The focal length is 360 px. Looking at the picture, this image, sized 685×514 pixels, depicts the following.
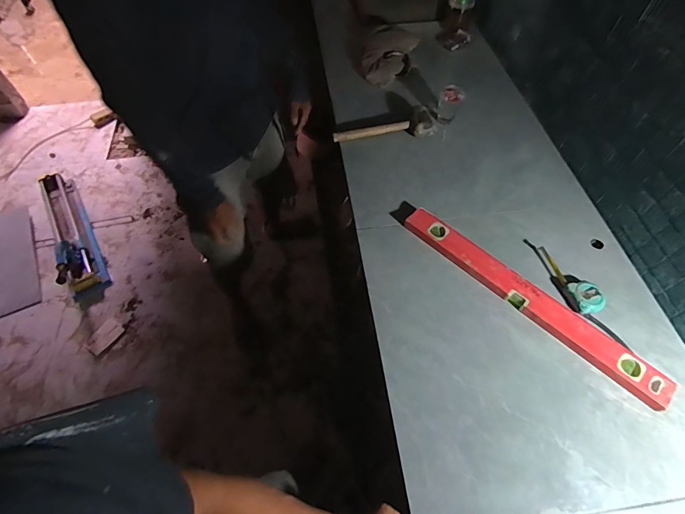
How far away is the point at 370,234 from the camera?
850 mm

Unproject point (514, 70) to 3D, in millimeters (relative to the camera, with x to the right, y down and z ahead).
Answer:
(546, -592, 1153)

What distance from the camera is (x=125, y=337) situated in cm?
153.0

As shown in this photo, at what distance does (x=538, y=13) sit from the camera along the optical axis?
102.4 centimetres

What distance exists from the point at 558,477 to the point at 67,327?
5.834 feet

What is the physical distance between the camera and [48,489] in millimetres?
178

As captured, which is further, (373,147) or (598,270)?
(373,147)

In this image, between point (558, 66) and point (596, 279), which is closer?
point (596, 279)

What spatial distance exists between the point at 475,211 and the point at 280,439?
1032 mm

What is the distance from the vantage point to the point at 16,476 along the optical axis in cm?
17.0

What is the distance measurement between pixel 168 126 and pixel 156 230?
117.6cm

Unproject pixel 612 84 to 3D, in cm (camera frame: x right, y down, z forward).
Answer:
(59.7, -38.2, 80.2)

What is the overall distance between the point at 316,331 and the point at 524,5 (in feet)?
4.306

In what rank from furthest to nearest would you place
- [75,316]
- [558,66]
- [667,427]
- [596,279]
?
1. [75,316]
2. [558,66]
3. [596,279]
4. [667,427]

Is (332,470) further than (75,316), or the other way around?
(75,316)

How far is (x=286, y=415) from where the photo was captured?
1345 millimetres

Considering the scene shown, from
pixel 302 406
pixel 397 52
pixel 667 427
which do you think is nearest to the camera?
pixel 667 427

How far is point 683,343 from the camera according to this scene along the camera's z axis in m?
0.702

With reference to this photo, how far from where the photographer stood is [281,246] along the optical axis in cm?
172.9

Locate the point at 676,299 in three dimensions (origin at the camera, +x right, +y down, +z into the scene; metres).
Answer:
(0.663, 0.085, 0.720)

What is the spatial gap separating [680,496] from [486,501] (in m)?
0.299

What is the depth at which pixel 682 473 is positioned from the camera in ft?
1.927

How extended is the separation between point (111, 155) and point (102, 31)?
1661 mm
